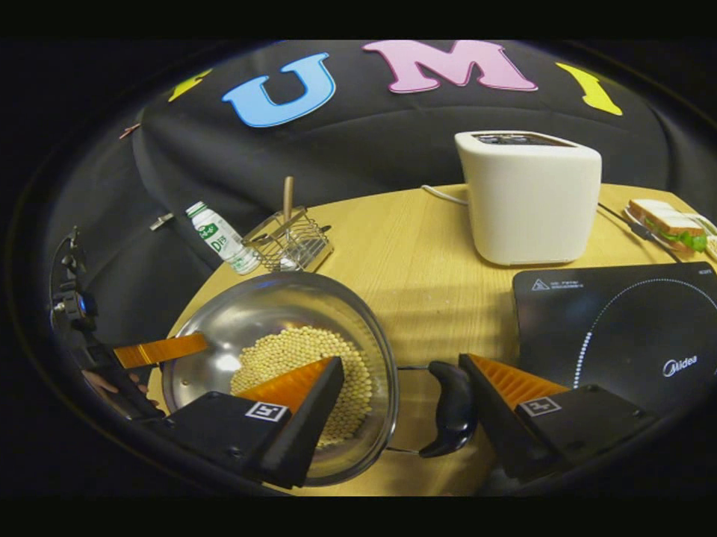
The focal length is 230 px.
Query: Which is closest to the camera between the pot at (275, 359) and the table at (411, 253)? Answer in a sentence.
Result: In the comparison between the pot at (275, 359) and the table at (411, 253), the closer to the camera is the pot.
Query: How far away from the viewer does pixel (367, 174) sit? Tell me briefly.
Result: Pixel (367, 174) has a depth from the camera of 57 cm.
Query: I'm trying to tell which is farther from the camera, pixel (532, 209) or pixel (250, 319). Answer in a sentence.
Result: Looking at pixel (532, 209) and pixel (250, 319), the one further back is pixel (250, 319).
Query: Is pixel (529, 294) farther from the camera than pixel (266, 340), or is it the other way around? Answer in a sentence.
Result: Depth comparison of pixel (529, 294) and pixel (266, 340): the farther is pixel (266, 340).
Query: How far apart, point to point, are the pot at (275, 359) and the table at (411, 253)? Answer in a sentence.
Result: The segment joining the pot at (275, 359) and the table at (411, 253) has a length of 22 cm.
